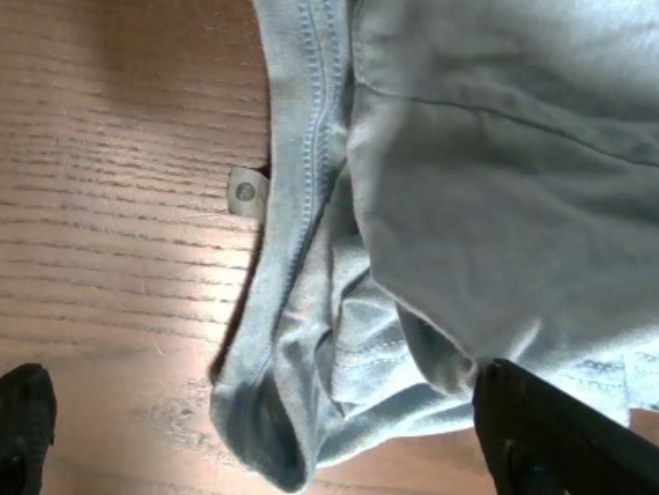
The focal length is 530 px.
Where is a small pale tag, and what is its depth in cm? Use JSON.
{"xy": [249, 184], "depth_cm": 17.0}
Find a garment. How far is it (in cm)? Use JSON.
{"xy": [524, 56], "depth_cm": 15.7}
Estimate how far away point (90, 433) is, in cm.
20.7
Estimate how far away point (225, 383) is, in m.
0.201
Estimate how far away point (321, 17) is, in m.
0.149
